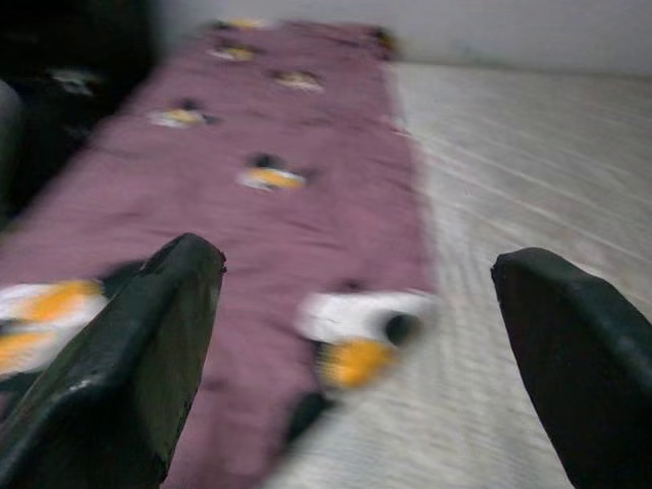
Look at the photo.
depth of the surface at (216,426) -> I'd say 334mm.
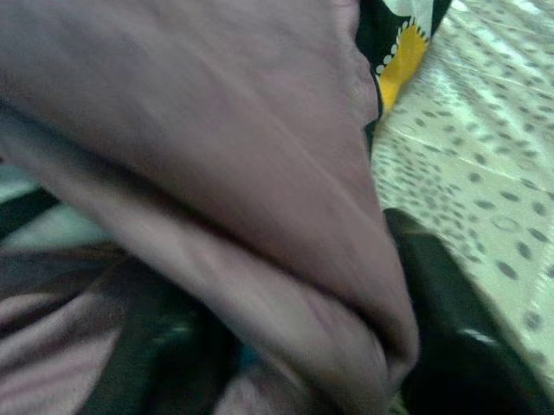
depth of the surface at (48,368) -> I'd say 76mm.
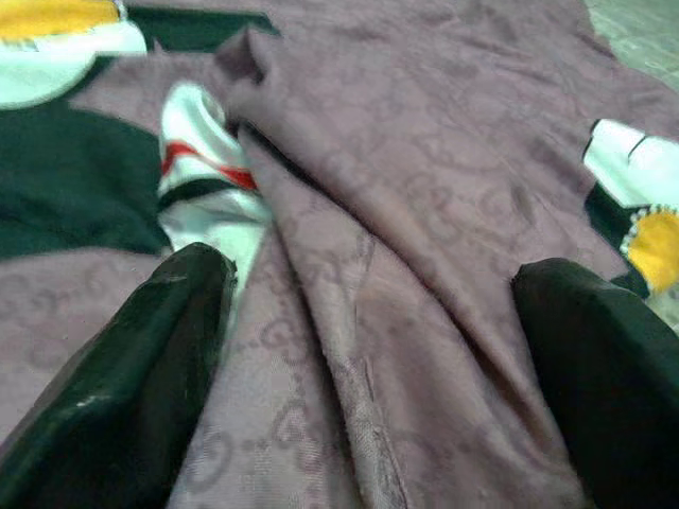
depth of the surface at (466,426) -> I'd say 68mm.
